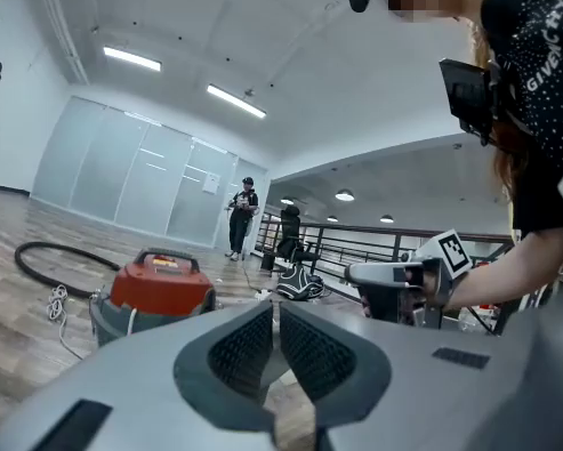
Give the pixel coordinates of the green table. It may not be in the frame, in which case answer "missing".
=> missing
The spot at 295,272 vs the spot at 193,162: is the first one nearer the camera?
=> Yes.
How far is the spot at 281,107 from me, looking through this camera? A rough figure will do. Say it as you would aloud.
=> Thirteen feet.
Please tell me whether the spot at 199,220 or the vacuum cleaner is farther from the camera. It may not be in the frame, in which case answer "missing".
=> The spot at 199,220.
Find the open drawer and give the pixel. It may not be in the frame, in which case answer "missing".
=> missing
